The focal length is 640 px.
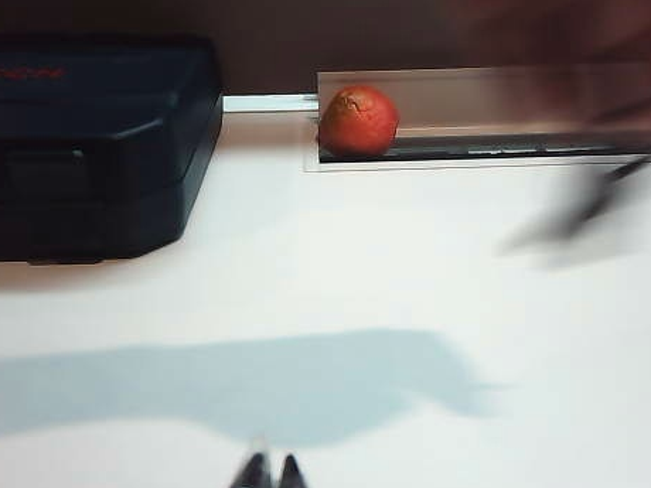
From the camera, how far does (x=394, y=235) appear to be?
17.87 inches

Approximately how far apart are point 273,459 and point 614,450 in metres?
0.15

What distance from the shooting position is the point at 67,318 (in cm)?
38.3

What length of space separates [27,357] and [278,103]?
1.304 feet

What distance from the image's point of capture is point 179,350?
356 millimetres

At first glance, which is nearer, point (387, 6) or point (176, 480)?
point (176, 480)

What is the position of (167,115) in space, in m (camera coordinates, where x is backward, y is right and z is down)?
(-0.426, -0.105, -0.086)

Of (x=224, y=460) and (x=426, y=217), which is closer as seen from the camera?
(x=224, y=460)

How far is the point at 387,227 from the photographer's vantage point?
466mm

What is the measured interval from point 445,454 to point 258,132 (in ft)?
1.37

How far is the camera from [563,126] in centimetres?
62.3

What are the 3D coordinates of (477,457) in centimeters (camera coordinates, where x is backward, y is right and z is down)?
(-28.7, 6.7, 9.4)

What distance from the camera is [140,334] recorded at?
36.9cm

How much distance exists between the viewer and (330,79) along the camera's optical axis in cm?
62.4

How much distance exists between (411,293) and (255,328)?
9.8 cm

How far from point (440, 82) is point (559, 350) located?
1.147 ft

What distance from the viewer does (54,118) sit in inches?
16.46

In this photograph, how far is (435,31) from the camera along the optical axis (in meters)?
0.63

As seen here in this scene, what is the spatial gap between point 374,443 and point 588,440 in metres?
0.10

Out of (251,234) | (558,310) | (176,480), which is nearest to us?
(176,480)

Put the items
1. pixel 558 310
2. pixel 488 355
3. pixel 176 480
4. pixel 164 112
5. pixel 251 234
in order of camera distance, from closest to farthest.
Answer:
pixel 176 480
pixel 488 355
pixel 558 310
pixel 164 112
pixel 251 234

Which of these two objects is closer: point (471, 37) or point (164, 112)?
point (164, 112)

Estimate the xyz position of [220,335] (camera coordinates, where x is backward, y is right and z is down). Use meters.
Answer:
(-0.365, -0.059, 0.052)
